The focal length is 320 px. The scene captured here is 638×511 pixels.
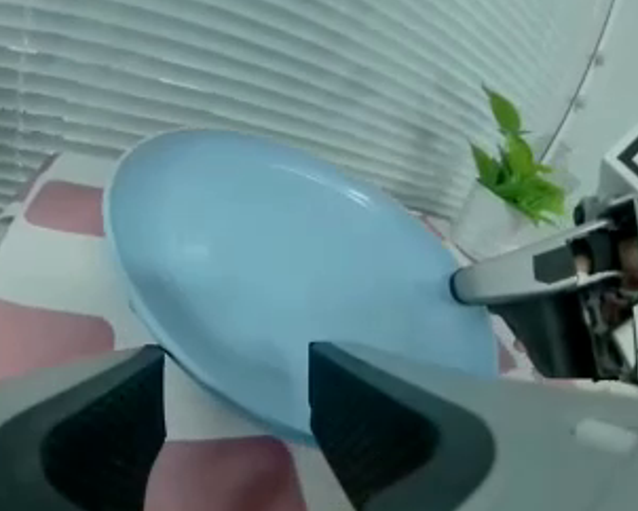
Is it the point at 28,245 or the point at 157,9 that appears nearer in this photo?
the point at 28,245

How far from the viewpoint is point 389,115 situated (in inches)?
17.04

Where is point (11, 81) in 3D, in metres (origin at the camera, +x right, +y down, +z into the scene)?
(-0.310, -0.171, 0.197)

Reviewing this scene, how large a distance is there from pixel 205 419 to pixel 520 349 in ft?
1.15

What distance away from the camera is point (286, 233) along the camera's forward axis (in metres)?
0.21

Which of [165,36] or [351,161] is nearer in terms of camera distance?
[165,36]

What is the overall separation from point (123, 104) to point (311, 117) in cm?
23.1

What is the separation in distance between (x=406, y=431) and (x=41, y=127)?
0.40m

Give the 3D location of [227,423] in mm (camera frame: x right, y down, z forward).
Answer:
(-45, 91, 160)

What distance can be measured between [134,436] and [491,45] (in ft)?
2.00

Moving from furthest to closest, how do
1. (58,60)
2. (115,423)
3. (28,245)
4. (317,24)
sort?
(317,24) → (58,60) → (28,245) → (115,423)

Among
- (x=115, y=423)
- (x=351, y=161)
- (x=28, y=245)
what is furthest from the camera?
(x=351, y=161)

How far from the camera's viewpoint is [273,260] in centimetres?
19.7

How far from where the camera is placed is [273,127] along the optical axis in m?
0.37

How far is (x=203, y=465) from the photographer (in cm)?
13.9

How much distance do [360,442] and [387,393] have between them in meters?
0.02

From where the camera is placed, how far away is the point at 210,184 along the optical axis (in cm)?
19.0

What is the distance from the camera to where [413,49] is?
0.38m

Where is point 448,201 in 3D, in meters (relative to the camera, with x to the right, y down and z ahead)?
(0.258, -0.099, 0.628)

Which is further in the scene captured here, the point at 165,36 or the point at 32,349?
the point at 165,36

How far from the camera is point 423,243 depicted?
0.820 feet

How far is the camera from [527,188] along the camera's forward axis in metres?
0.44

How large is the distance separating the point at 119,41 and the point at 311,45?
21.5cm
